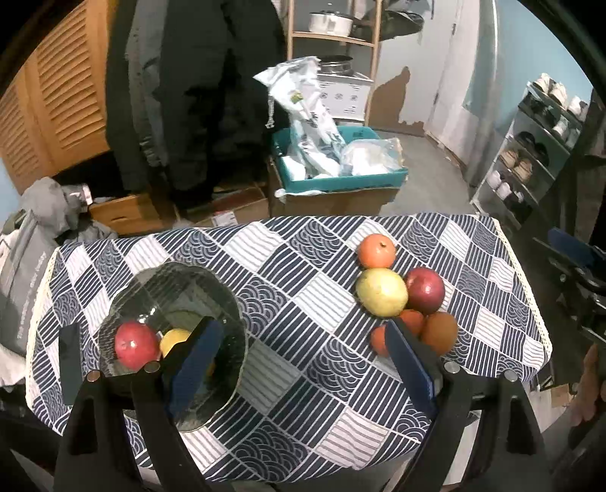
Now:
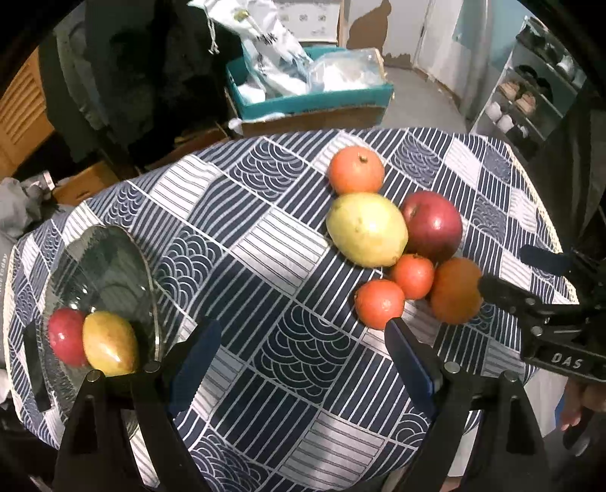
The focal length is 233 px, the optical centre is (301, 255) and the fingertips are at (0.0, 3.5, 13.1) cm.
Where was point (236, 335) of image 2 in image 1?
[295, 354]
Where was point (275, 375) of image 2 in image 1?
[319, 382]
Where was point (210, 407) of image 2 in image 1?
[270, 403]
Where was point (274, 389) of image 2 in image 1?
[317, 391]
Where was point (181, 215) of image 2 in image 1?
[251, 268]
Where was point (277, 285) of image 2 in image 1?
[322, 324]
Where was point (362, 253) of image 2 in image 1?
[378, 307]
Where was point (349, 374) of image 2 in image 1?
[365, 385]
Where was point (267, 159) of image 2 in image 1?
[315, 235]
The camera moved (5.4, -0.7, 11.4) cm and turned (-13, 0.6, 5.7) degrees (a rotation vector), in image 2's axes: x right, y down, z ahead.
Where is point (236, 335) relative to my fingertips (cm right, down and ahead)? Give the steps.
In image 1: (295, 354)
Lens distortion: too large to triangulate
Depth by eye ≈ 18.2 cm
Right of the camera ≈ -5.4 cm
Down from the camera ≈ 6.8 cm
From the fingertips = (right, down, depth) − fingertips = (-5.4, 6.8, 18.2) − (0.0, 3.5, 13.1) = (-5.4, 3.3, 5.1) cm
Would the fingertips close on that exact spot? no
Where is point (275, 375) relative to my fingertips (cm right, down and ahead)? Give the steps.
In image 1: (319, 382)
Lens distortion: too large to triangulate
Depth by eye ≈ 17.5 cm
Right of the camera ≈ -2.1 cm
Down from the camera ≈ 10.1 cm
From the fingertips = (right, down, depth) − fingertips = (-2.1, 10.1, 17.5) − (0.0, 3.5, 13.1) = (-2.1, 6.6, 4.4) cm
Would the fingertips close on that exact spot? no
